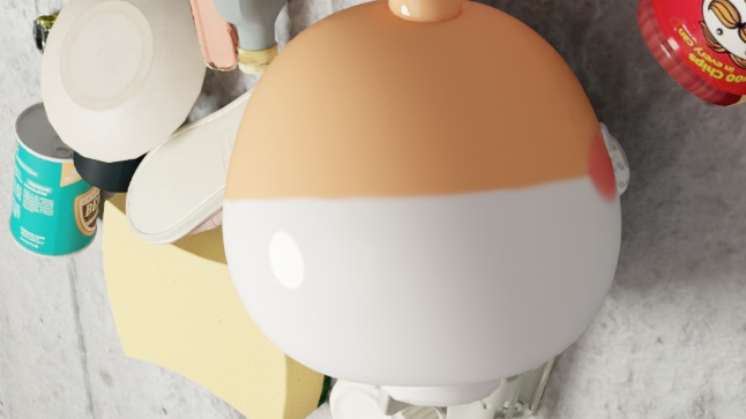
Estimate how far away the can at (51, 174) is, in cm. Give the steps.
Edge pixels: (41, 103), (32, 253)
True size ≈ 16.4 cm
Apparent size = √((41 - 32)² + (253 - 103)²) = 150 px
Focal length ≈ 1060 px
Depth = focal length · true size / apparent size = 1060 · 16.4 / 150 = 115.9 cm
